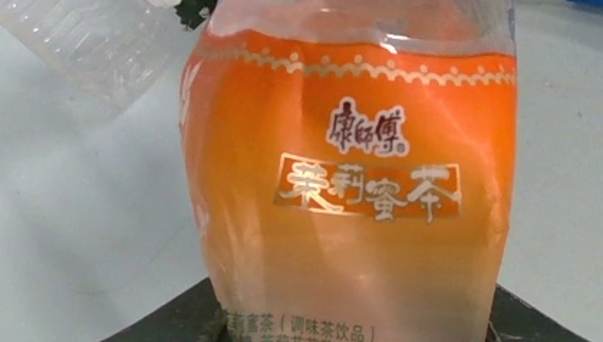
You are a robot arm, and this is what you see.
<question>How far does point (389, 285) lie from the point of view of this shot? Answer in centimeters. Leave out the unit.</question>
<answer>7.8</answer>
<question>Point (273, 309) — depth? Answer in centimeters. Leave out the unit.</question>
<answer>8.1</answer>
<question>Need depth of point (517, 219) from the camera. Answer in centimeters. Leave out the unit.</question>
<answer>34.8</answer>
<question>Please tell me the depth of point (455, 276) as seen from the camera. Answer in centimeters. Leave out the unit.</question>
<answer>7.7</answer>
<question>depth from camera for point (381, 30)
Answer in centimeters. Leave out the unit.</question>
<answer>8.2</answer>
<question>So how far away from us is point (428, 153) in this picture? Answer in centimeters. Leave out the unit.</question>
<answer>7.6</answer>
<question>Determine whether point (277, 99) is positioned at a distance of less than 20 centimetres from the camera. Write 1 for yes and 0 for no.</question>
<answer>1</answer>
